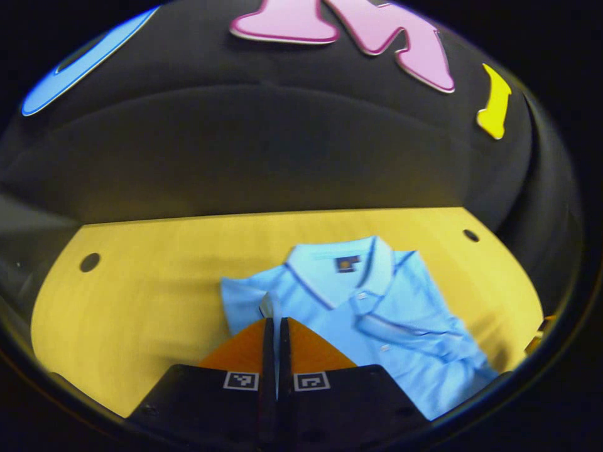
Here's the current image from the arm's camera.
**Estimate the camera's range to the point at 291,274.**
25.1 centimeters

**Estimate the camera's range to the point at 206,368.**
5.8 centimeters

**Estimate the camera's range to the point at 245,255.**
26.5 centimeters

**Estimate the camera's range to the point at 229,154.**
23.5 centimeters

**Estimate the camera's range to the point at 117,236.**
25.5 centimeters

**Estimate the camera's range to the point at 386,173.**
31.6 centimeters

